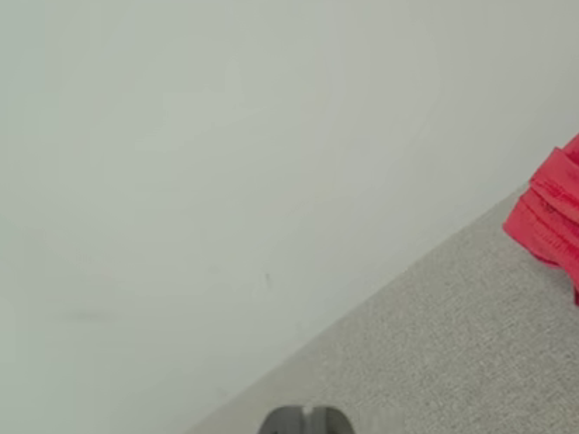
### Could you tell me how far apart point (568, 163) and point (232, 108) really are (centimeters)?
38.0

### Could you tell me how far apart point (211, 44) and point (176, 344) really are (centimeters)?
28.5

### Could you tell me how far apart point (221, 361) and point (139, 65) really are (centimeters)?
28.9

